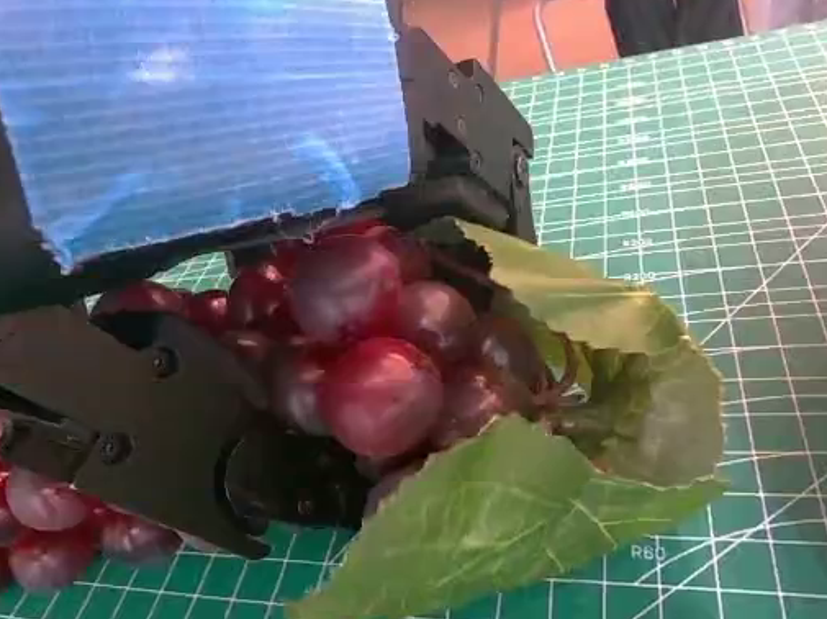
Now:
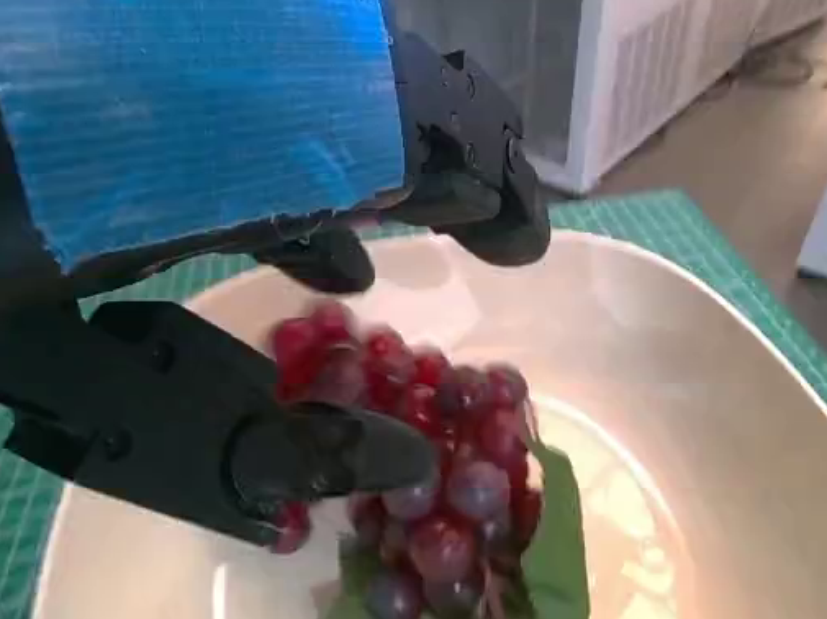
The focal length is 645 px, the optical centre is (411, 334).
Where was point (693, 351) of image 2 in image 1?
out of view
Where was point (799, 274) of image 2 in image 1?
out of view
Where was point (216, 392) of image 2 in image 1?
on the gripper
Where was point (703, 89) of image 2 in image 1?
out of view
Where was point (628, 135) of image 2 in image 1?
out of view
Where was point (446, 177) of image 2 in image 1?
on the gripper
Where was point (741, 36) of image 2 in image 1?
out of view
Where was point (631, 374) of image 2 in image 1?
out of view
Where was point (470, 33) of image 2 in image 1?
out of view
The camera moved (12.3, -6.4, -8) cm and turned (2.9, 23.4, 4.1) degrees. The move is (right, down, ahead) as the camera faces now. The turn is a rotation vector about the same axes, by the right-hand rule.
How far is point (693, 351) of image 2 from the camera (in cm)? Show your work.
Match in image 1: out of view, so can't triangulate
Depth ≈ 24.6 cm
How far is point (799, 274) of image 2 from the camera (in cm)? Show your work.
Match in image 1: out of view, so can't triangulate
Depth ≈ 163.4 cm
